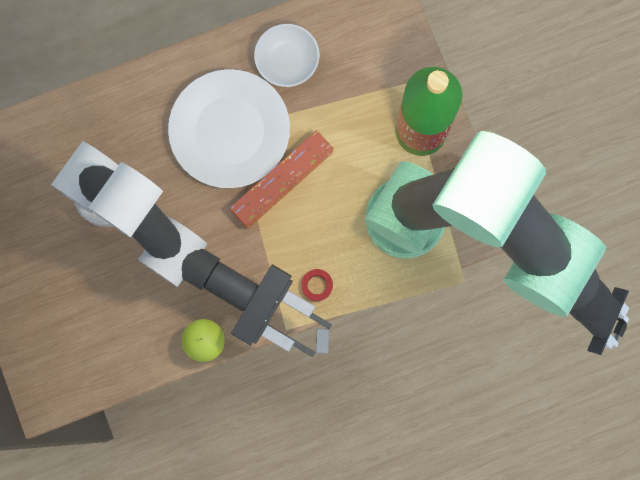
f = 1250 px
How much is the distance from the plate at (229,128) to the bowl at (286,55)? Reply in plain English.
The distance separating the plate at (229,128) and the bowl at (286,55) is roughly 16 cm.
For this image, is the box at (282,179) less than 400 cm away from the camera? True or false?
True
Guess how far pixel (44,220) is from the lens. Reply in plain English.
The distance from the camera to pixel (44,220) is 209 cm.
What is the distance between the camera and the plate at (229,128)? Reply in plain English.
The camera is separated from the plate at (229,128) by 211 cm.
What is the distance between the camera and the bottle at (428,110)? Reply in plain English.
The distance from the camera to the bottle at (428,110) is 186 cm.
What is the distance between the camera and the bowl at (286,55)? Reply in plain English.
From the lens, the bowl at (286,55) is about 213 cm away.
